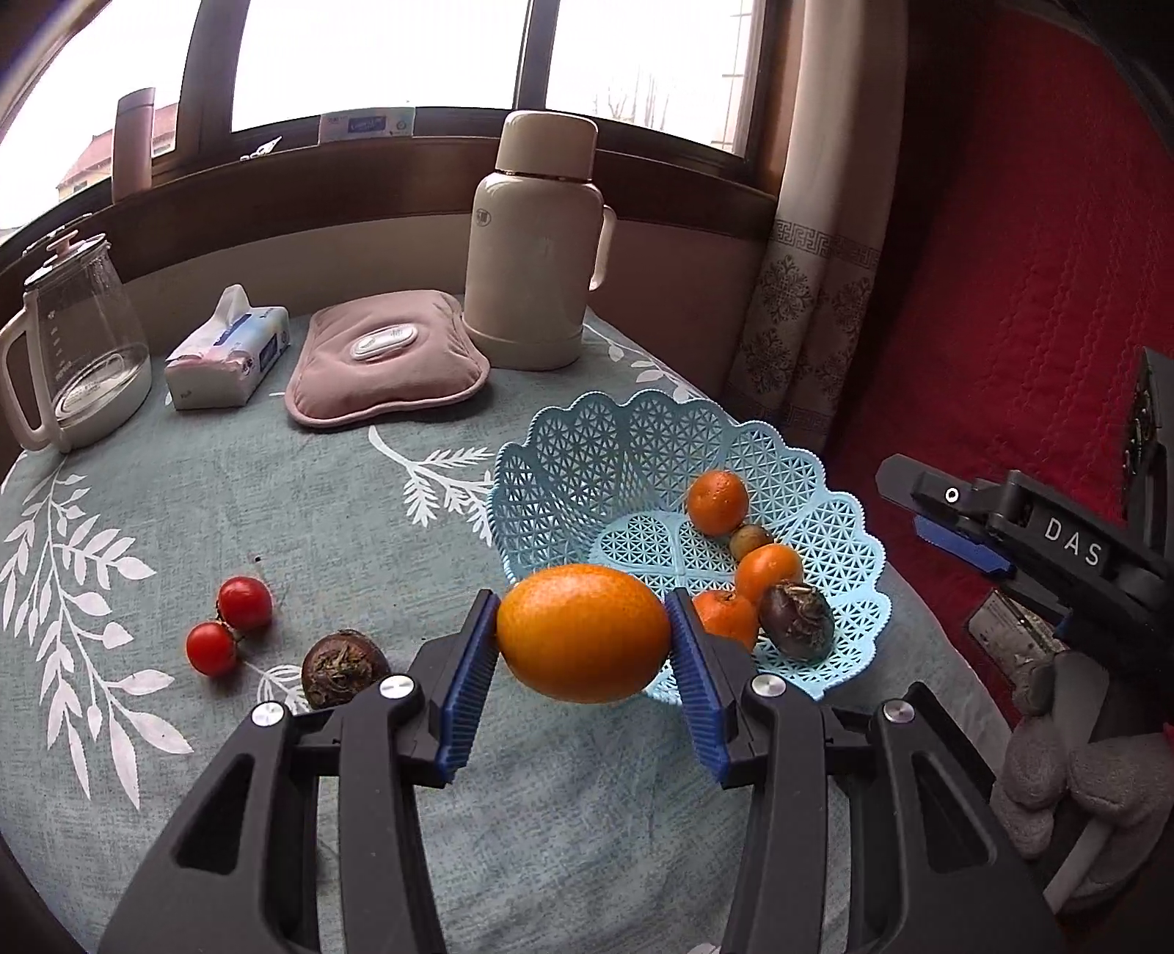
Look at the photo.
Please estimate how far the dark purple fruit at 797,617 lies from the red cherry tomato at 242,601. Use cm. -> about 26.3 cm
Please tell me whether the light blue lattice basket or the red cherry tomato at 242,601 is farther from the camera. -> the light blue lattice basket
Before the grasp: does the orange at 580,630 fit within a 2 cm grip aperture? -> no
how far away is the dark purple fruit at 797,617 from the camera in this shot
Use cm. -> about 18.4 cm
